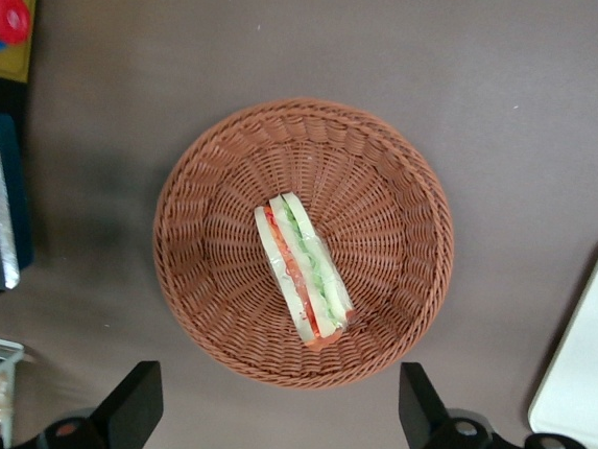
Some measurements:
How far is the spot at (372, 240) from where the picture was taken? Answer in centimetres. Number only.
42.1

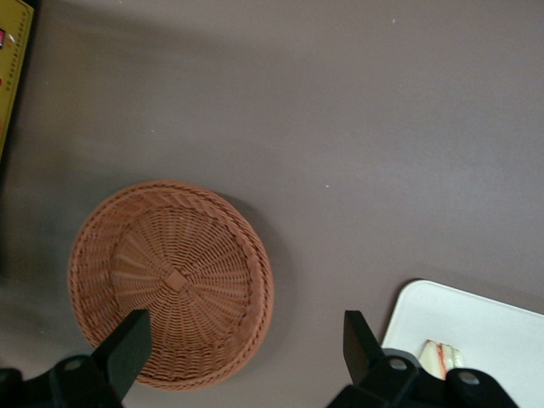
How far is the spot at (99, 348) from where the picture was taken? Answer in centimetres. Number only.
11.5

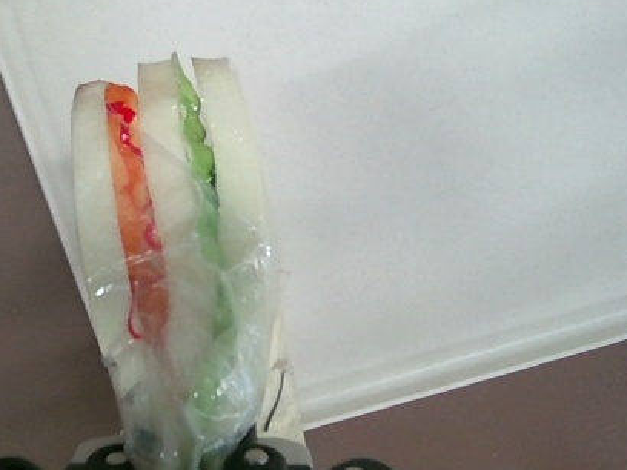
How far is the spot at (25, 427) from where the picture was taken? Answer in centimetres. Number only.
30.1

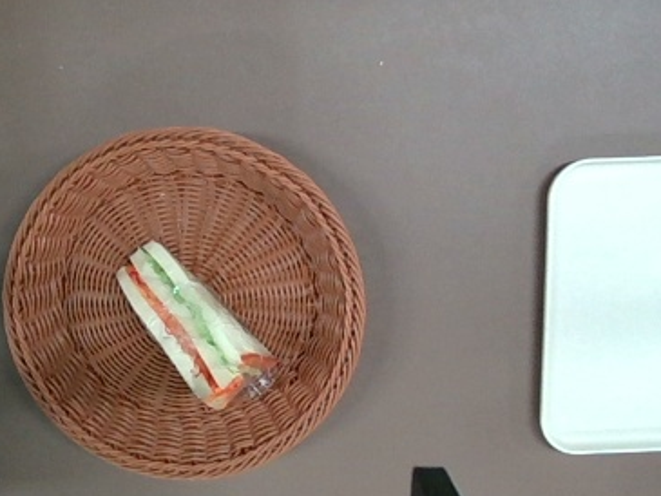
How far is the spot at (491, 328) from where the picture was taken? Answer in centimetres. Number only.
63.9

